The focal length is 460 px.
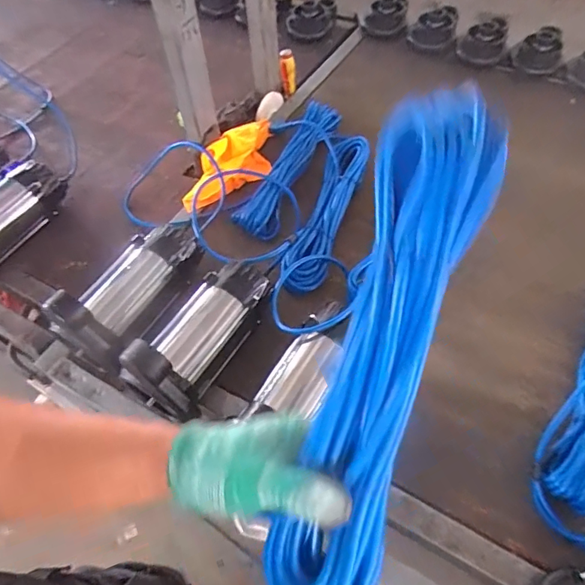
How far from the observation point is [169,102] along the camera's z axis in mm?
1052

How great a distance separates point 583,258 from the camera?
1.100 metres

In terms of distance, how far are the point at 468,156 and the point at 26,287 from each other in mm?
763

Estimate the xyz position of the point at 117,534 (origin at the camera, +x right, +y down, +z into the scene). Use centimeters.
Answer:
(-48.4, 66.9, 126.1)

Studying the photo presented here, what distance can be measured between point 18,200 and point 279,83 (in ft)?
1.916

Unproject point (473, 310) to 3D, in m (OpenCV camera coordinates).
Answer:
(0.475, 0.048, 1.199)

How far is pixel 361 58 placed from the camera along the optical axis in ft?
3.618

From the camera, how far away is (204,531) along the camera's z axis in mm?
1239

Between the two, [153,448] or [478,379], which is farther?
[478,379]

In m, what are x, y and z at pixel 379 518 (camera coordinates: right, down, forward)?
(0.058, 0.153, 0.308)

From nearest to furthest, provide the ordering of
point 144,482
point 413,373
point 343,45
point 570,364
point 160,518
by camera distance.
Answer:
point 413,373
point 144,482
point 570,364
point 343,45
point 160,518

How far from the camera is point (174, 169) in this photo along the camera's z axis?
923 mm

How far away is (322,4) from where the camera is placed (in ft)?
3.799

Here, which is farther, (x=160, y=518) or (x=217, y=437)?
(x=160, y=518)

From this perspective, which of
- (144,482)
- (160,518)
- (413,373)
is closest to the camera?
(413,373)

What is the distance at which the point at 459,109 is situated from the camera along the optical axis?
0.300 meters

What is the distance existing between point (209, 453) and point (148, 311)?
42.2cm

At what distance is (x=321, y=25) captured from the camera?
117.1cm

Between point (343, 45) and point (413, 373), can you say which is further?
point (343, 45)

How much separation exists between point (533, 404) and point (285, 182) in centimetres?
53.6

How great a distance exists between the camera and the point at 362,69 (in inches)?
42.91

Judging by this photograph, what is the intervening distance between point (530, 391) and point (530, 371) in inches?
1.19

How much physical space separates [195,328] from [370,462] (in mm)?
382
